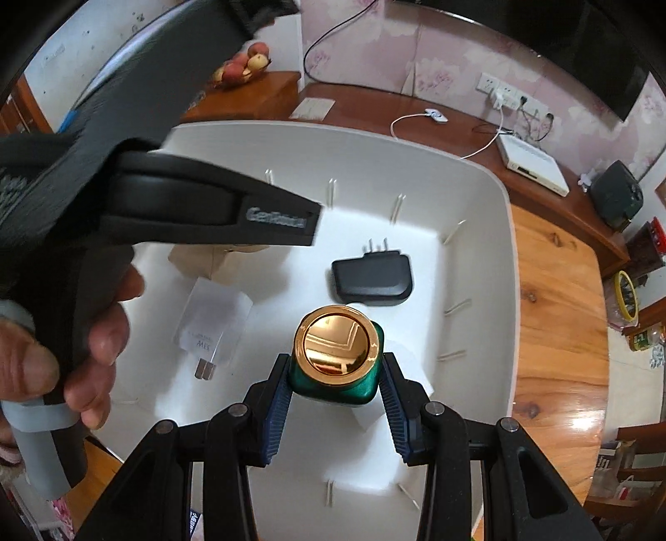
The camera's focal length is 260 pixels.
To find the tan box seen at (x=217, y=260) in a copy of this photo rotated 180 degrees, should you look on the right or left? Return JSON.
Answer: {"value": "right"}
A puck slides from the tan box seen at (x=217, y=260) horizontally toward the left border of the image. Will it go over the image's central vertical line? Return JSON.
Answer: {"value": "no"}
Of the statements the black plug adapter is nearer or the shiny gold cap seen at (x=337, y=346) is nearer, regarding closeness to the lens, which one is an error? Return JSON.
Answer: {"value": "the black plug adapter is nearer"}
